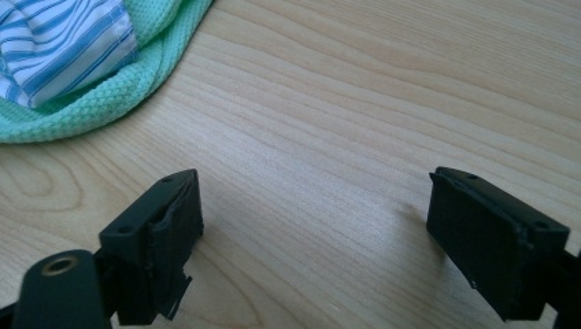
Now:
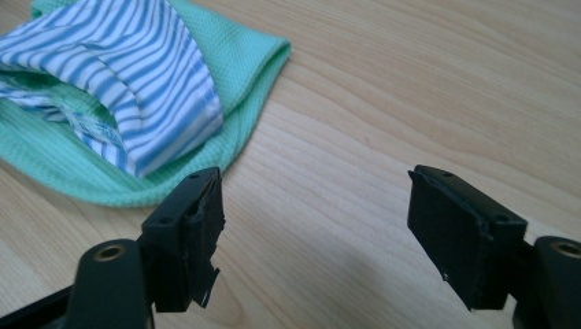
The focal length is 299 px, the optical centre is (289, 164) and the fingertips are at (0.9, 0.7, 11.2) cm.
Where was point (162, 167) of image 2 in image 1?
[60, 93]
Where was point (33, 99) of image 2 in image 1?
out of view
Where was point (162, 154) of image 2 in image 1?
[58, 77]
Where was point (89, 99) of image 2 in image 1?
out of view
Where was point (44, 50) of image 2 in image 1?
out of view
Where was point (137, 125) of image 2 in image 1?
[28, 47]
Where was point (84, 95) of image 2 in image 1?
out of view
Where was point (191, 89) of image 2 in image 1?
[94, 6]
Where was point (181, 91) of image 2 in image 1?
[84, 10]
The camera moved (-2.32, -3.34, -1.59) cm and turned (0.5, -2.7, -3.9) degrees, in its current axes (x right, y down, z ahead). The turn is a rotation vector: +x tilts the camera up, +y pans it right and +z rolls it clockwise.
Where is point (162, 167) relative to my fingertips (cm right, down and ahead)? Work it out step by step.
Same point in image 1: (60, 93)
Lens distortion: small
With the camera's turn undone = (60, 93) rotated by (-0.5, 2.7, 3.9) degrees = (87, 84)
Shift in y = 84 - 167 = -83 px
Pixels from centre = 84 - 164 = -80 px
Depth = (focal length * move down - pixels from centre * move ahead) / shift = (299 * (-3.34) - (-80) * (-1.59)) / (-83) = (-998.66 - 127.2) / (-83) = -1125.86 / (-83) = 13.6 cm
Right of the camera = (x - centre x) * depth / focal length = (162 - 289) * 13.6 / 299 = -5.8 cm
Down from the camera = (y - centre y) * depth / focal length = (167 - 164) * 13.6 / 299 = 0.1 cm
From the fingertips = (right, down, depth) - fingertips = (-5.8, 0.1, 13.6) - (0.9, 0.7, 11.2) = (-6.7, -0.6, 2.4) cm
Between the fingers? no
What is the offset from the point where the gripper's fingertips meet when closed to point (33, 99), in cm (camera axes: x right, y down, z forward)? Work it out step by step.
Same point in image 1: out of view, so can't triangulate
Depth ≈ 15.1 cm
Right of the camera ≈ -13.1 cm
Down from the camera ≈ -3.3 cm
From the fingertips = (right, down, depth) - fingertips = (-13.1, -3.3, 15.1) - (0.9, 0.7, 11.2) = (-14.0, -4.0, 3.9) cm
Between the fingers? no
